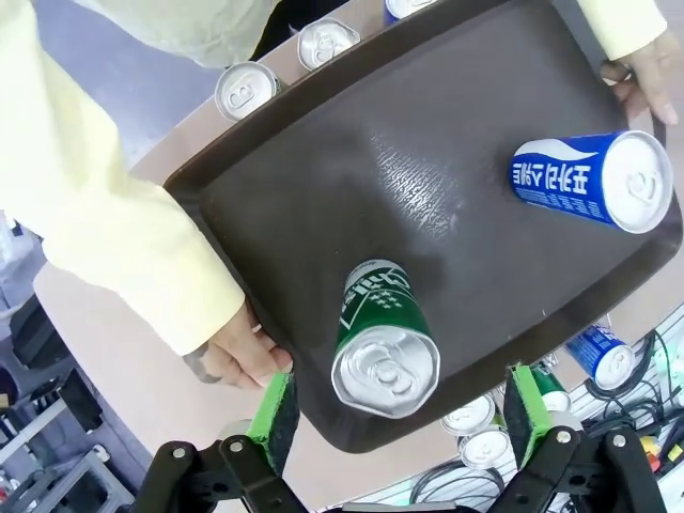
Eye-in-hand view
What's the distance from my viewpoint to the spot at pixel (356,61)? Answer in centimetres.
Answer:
That's 23.9 centimetres.
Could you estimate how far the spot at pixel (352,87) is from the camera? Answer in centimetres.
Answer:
Estimated at 26.1 centimetres.
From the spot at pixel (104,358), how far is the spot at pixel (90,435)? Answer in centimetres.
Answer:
Close to 179.4 centimetres.
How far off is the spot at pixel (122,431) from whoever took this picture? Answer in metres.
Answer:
Close to 1.673 metres.
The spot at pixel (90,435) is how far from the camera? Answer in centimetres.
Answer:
Depth: 171.5 centimetres.
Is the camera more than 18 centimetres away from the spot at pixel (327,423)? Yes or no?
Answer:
Yes
